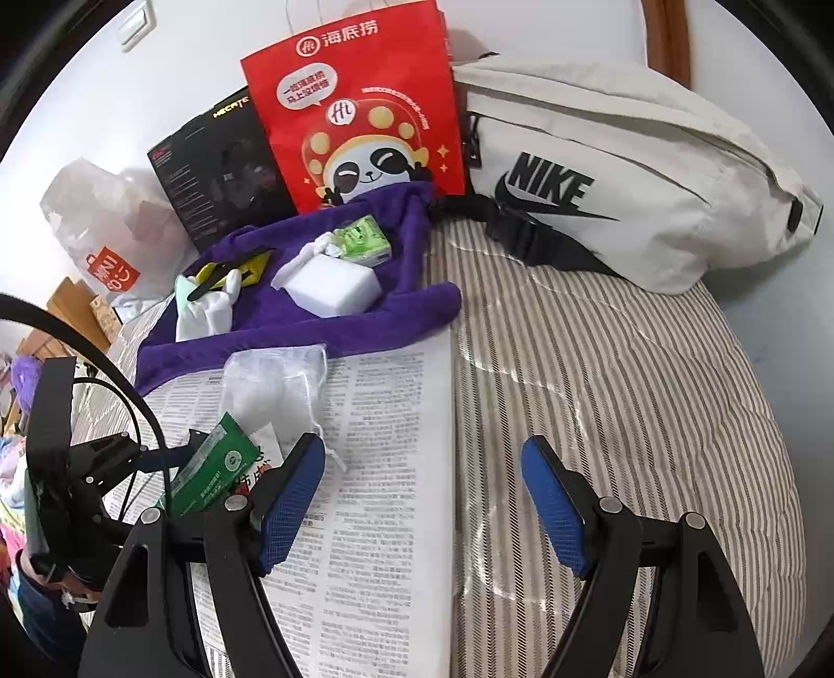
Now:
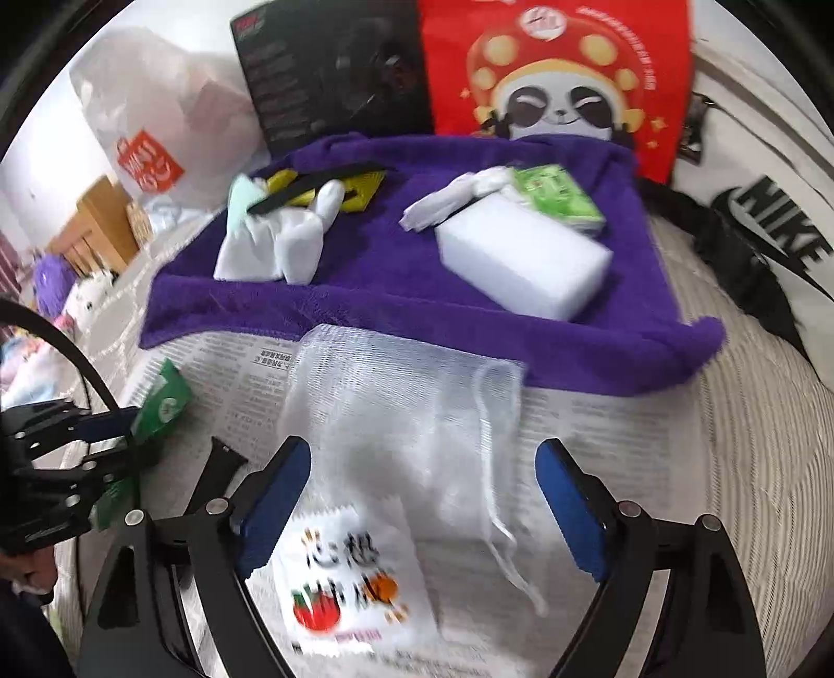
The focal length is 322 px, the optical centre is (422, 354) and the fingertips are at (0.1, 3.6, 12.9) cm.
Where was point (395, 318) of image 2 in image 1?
[265, 338]
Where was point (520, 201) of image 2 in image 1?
[336, 252]
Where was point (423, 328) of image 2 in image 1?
[278, 340]
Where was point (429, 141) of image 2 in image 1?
[292, 222]
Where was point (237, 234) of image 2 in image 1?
[184, 314]
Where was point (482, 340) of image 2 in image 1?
[306, 338]
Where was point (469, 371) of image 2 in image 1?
[298, 356]
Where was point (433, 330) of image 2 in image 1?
[283, 339]
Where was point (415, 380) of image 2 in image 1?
[275, 368]
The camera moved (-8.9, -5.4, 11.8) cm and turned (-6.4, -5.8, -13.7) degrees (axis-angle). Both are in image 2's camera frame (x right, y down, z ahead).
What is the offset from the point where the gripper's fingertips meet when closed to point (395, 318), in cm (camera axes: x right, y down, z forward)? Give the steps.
Same point in image 1: (265, 338)
Lens distortion: too large to triangulate
Depth by eye: about 13.6 cm
Right of the camera = (x - centre x) * depth / focal length = (395 - 422) * 13.6 / 322 = -1.1 cm
Down from the camera = (y - centre y) * depth / focal length = (318 - 354) * 13.6 / 322 = -1.5 cm
Offset = (right, down, depth) - fingertips = (-1.1, -1.5, 13.6) - (0.1, 3.6, 12.9) = (-1.2, -5.1, 0.7) cm
Would the fingertips close on that exact spot? no
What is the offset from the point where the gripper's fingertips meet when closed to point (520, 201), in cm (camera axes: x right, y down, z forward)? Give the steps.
Same point in image 1: (336, 252)
Lens distortion: too large to triangulate
Depth by eye: about 18.7 cm
Right of the camera: about 6.4 cm
Down from the camera: about -10.1 cm
Offset = (right, down, depth) - fingertips = (6.4, -10.1, 18.7) - (0.1, 3.6, 12.9) = (6.3, -13.7, 5.8) cm
Would the fingertips close on that exact spot? no
